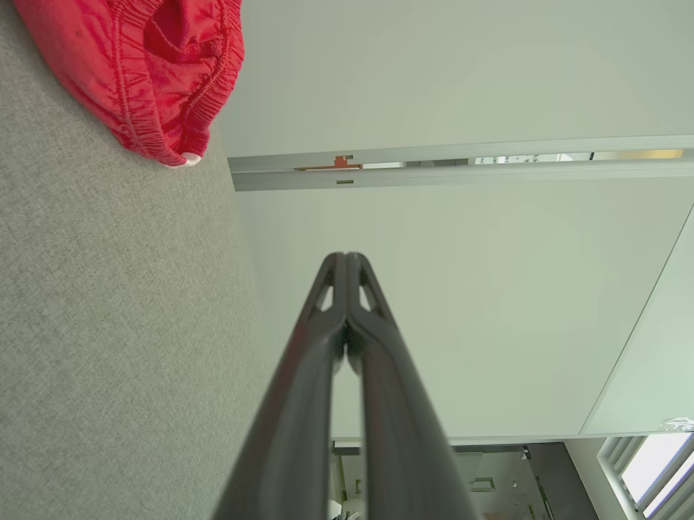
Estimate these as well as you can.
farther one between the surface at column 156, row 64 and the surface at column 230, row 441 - The surface at column 230, row 441.
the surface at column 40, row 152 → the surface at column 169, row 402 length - 18.5 cm.
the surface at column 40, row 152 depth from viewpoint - 15.8 cm.
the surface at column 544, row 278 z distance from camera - 87.9 cm.
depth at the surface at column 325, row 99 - 65.6 cm.
